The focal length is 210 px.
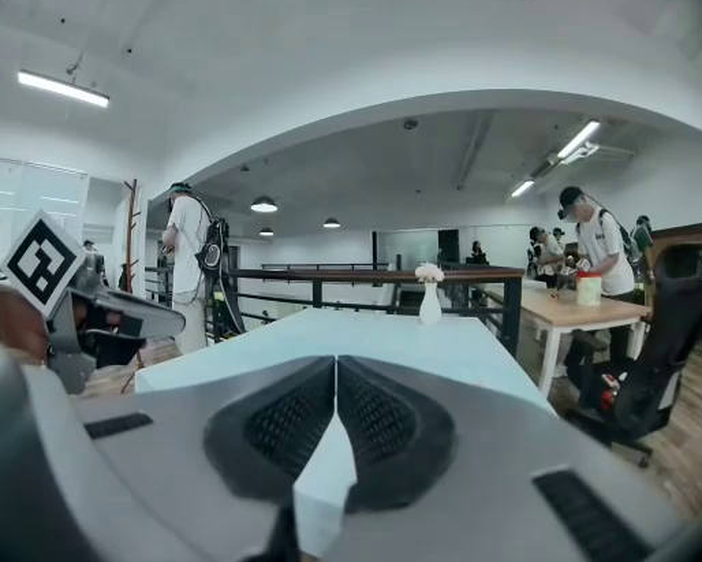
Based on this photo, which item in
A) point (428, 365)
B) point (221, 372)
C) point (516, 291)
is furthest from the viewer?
point (516, 291)

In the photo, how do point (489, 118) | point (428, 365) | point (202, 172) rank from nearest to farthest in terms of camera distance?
point (428, 365) < point (202, 172) < point (489, 118)

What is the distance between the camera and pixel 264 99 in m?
1.431

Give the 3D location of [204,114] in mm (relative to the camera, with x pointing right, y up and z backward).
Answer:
(-1917, 2141, -1787)

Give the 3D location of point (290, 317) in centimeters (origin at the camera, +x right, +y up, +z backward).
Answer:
(-32.4, -20.3, -108.1)

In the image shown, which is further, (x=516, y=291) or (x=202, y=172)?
(x=202, y=172)

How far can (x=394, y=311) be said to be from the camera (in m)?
1.289

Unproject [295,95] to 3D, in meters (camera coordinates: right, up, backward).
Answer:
(-0.458, 1.582, -1.309)

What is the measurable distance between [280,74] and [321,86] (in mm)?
644

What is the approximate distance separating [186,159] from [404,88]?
8.854 ft

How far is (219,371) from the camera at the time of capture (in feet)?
1.670

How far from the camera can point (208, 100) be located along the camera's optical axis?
5.745 feet

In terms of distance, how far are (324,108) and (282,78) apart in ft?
2.609

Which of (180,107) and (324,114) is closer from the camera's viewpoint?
(324,114)

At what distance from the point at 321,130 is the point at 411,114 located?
2.314 ft

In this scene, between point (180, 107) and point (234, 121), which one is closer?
point (234, 121)

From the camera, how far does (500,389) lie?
1.380 ft

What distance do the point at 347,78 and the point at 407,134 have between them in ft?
8.521

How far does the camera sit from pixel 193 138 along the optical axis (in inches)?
73.74

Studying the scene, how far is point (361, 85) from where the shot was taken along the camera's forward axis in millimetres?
1118

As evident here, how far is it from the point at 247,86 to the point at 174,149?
5.414ft

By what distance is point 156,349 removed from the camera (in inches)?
70.41

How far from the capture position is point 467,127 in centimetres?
284.6
